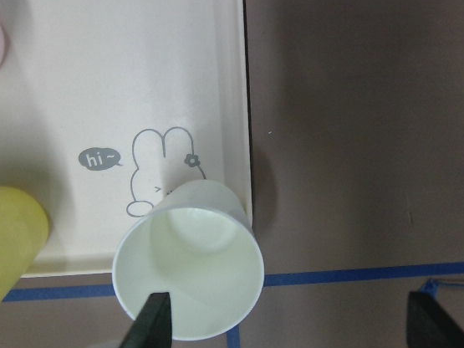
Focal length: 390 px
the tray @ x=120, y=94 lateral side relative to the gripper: left
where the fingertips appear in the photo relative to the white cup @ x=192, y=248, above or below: below
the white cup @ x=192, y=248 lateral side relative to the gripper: left
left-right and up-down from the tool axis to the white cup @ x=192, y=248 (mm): left 65; down 22
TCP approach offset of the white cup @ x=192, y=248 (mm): 124
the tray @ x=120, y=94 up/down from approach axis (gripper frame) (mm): up 90
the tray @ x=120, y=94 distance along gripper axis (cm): 10.9
